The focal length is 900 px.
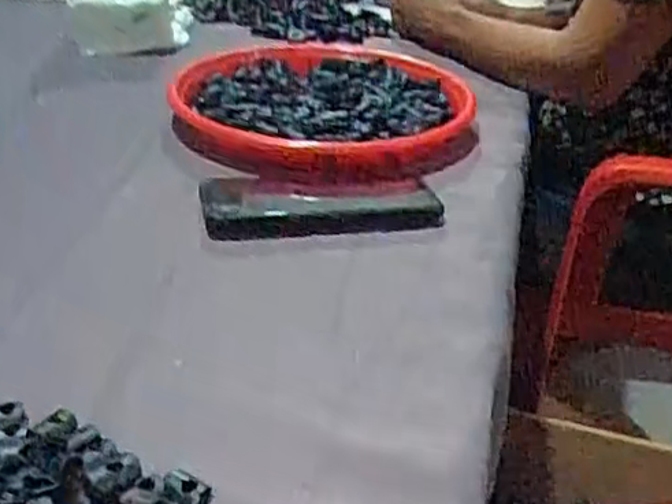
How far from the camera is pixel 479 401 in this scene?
1.526 feet

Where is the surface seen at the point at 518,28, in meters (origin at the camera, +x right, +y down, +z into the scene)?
(0.182, -0.224, 0.900)

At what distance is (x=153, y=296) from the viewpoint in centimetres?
57.4

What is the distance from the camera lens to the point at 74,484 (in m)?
0.373

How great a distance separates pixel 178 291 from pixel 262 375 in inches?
4.63

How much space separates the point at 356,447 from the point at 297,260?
0.548ft

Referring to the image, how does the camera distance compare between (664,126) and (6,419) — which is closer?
(6,419)

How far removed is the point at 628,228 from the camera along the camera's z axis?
85.9 centimetres

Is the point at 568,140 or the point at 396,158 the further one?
the point at 568,140

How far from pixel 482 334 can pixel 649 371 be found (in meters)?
0.926

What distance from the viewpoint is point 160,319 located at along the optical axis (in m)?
0.551

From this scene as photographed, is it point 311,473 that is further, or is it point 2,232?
point 2,232

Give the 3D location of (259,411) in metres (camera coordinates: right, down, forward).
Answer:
(-0.037, 0.077, 0.436)

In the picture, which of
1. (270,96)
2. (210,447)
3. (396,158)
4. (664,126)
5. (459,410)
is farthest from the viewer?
(664,126)

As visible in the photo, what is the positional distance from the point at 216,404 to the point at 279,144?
27.4 cm

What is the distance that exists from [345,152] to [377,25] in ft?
1.299

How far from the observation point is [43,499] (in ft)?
1.188

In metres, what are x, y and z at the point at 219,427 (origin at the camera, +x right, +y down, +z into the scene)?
(-0.053, 0.081, 0.417)

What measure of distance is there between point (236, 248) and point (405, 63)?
1.132 ft

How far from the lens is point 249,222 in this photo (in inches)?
23.39

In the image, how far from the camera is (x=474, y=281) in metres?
0.551

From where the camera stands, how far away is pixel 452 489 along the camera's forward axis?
0.402 m

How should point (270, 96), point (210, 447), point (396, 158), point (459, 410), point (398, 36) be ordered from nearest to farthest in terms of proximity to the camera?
point (210, 447), point (459, 410), point (396, 158), point (270, 96), point (398, 36)
